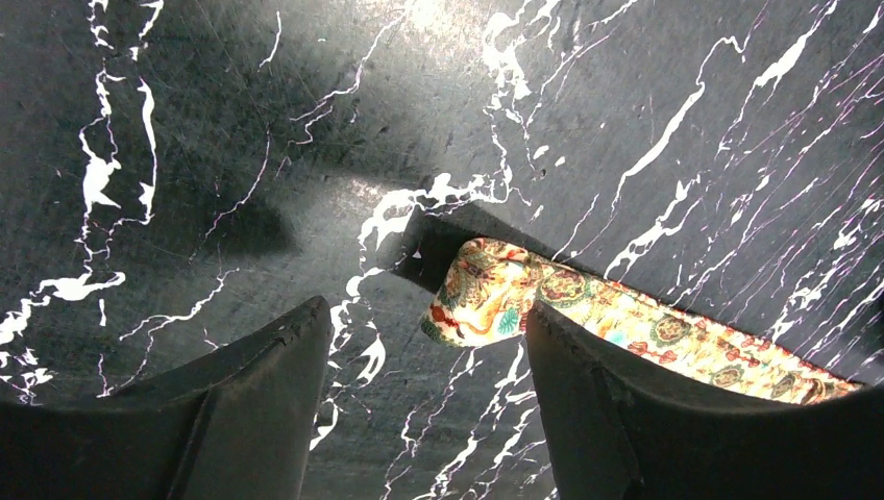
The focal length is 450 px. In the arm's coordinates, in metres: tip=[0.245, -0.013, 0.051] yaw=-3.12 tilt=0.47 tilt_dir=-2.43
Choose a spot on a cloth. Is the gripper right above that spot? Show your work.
Cloth: pixel (501, 276)
Where the gripper would land: (391, 248)
Error right in the picture ≈ 0.033 m
Error up in the picture ≈ -0.002 m
Picture right, in the arm's axes = (cos(yaw), sin(yaw)) = (cos(-3.12), sin(-3.12)) = (-1.000, -0.022)
Picture up, in the arm's axes = (-sin(yaw), cos(yaw)) = (0.022, -1.000)
Move = error right * picture right + error up * picture up = 0.033 * (-1.000, -0.022) + (-0.002) * (0.022, -1.000) = (-0.033, 0.001) m
New position = tip + move = (0.245, -0.013) + (-0.033, 0.001) = (0.212, -0.012) m
Length of the move = sqrt((-0.033)^2 + 0.001^2) = 0.033 m
Lined up (within 0.02 m)? 0.033 >= 0.02, so no
